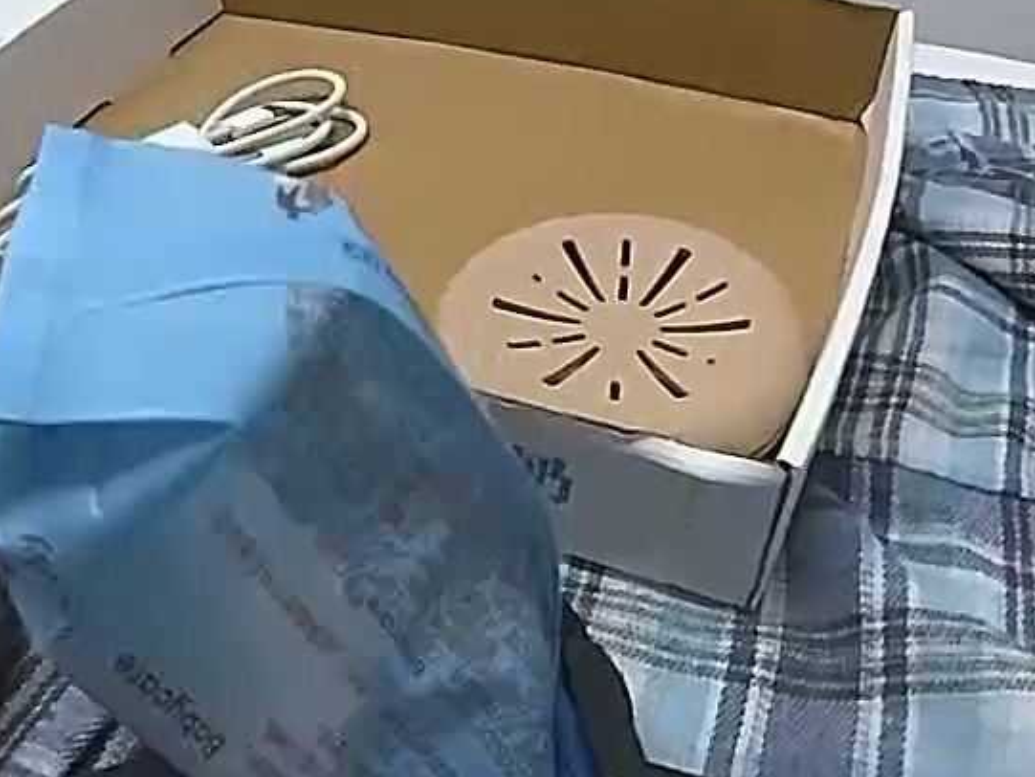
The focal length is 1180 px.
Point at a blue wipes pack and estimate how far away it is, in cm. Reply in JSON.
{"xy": [266, 513], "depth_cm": 7.9}
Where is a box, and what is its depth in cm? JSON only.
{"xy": [840, 322], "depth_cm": 20.5}
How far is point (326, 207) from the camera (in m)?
0.089
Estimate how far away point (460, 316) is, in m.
0.251
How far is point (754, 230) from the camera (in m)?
0.291
